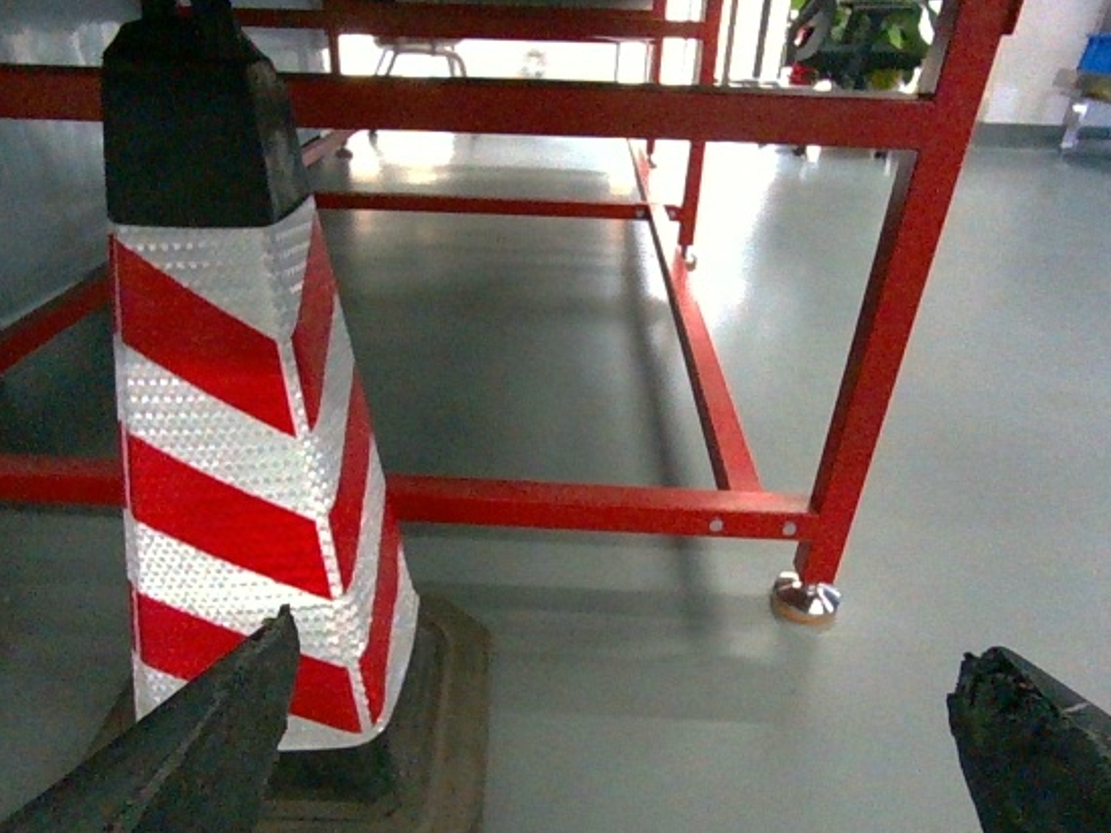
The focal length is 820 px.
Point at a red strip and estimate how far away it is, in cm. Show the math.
Position in the image: (175, 327)
Edges: (116, 289), (289, 399)
Size in pixels = √((289 − 116)² + (399 − 289)²) = 205 px
Actual size ≈ 12.2 cm
Depth = focal length × actual size / size in pixels = 820 × 12.2 / 205 = 48.8 cm
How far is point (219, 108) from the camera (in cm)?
46.3
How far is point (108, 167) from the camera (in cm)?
47.4
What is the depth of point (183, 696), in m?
0.092
